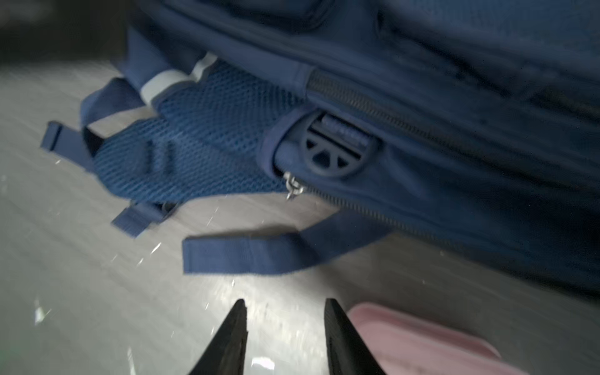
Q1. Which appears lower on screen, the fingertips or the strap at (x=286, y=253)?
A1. the fingertips

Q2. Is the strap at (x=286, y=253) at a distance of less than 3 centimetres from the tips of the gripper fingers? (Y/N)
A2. N

